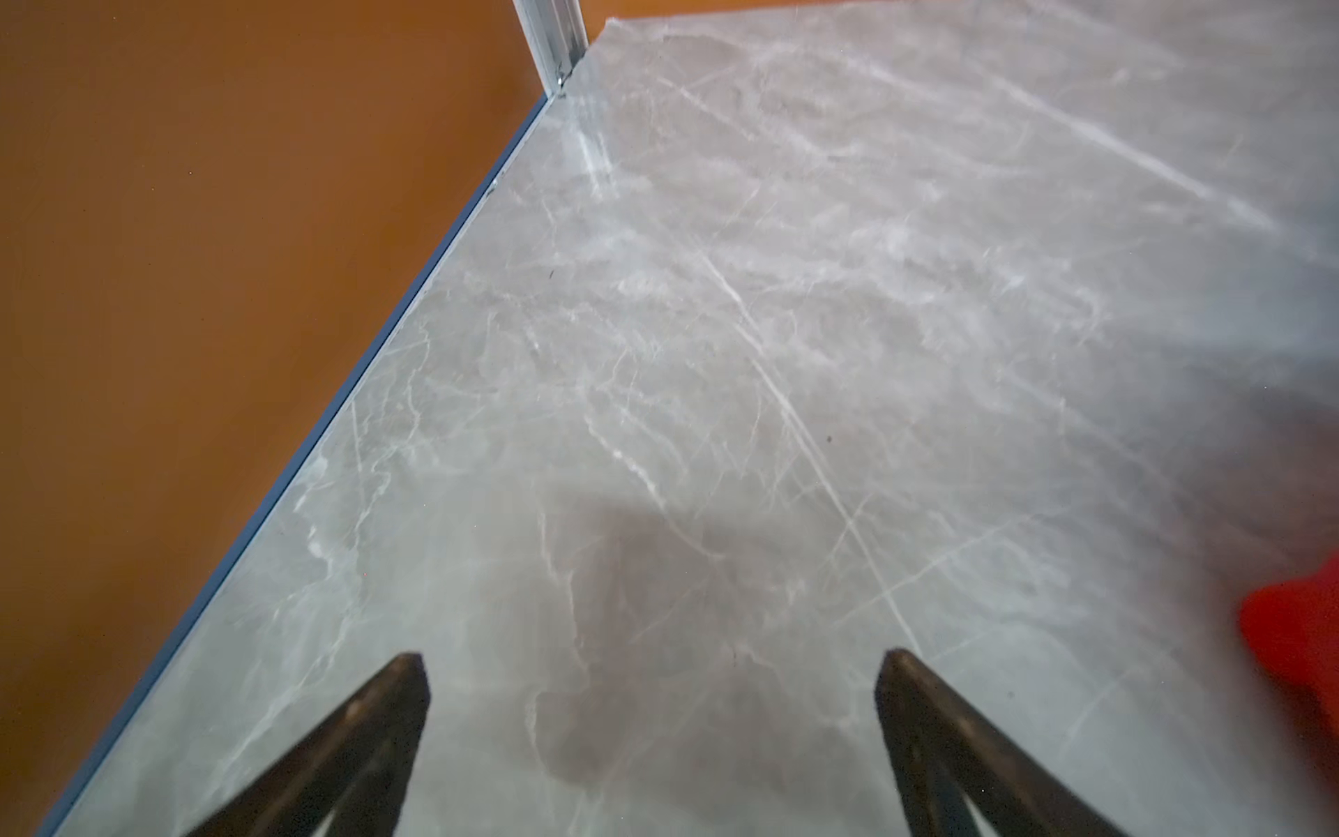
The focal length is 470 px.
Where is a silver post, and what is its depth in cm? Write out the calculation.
Position in the image: (555, 35)
Edge pixels: (530, 49), (585, 31)
Apparent span = √((585 - 530)² + (49 - 31)²) = 58 px
Physical span ≈ 5.4 cm
Distance from the camera = focal length × physical span / apparent span = 470 × 5.4 / 58 = 43.8 cm
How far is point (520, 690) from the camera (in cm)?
16.2
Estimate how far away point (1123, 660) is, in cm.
13.4
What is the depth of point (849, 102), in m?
0.287
